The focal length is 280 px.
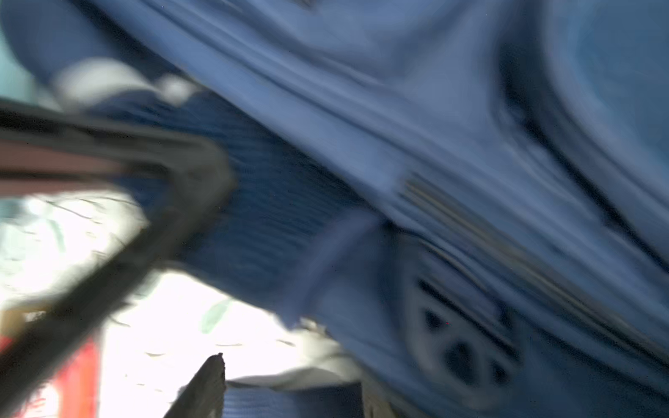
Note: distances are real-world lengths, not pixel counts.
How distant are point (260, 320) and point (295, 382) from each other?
0.111 feet

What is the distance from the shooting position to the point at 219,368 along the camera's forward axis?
8.6 centimetres

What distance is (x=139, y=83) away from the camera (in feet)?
0.26

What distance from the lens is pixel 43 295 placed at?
162mm

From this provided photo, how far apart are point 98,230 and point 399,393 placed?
20.2 cm

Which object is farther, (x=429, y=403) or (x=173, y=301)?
(x=173, y=301)

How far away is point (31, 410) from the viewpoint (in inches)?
5.43

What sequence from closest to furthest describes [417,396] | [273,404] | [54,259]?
1. [417,396]
2. [273,404]
3. [54,259]

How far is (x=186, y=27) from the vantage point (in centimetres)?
8.7

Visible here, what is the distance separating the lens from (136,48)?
0.09m

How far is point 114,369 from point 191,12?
17.9cm

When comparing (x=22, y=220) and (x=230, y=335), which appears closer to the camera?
(x=230, y=335)

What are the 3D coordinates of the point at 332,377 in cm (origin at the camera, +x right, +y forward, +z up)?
(-0.2, 14.3, -7.8)

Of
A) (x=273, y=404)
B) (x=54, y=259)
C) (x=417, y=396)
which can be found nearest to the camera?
(x=417, y=396)

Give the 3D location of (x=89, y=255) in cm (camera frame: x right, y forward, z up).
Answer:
(-16.2, 16.8, -2.9)

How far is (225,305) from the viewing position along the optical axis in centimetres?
15.5

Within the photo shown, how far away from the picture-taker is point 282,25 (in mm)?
91

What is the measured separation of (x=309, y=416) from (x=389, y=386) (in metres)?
0.08

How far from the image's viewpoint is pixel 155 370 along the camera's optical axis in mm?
148

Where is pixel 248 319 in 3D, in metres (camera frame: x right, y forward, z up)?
(-0.048, 0.153, -0.057)

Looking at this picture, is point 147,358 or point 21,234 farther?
point 21,234

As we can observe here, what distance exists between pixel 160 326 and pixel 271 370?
7.0cm

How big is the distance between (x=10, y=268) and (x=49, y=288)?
40 millimetres
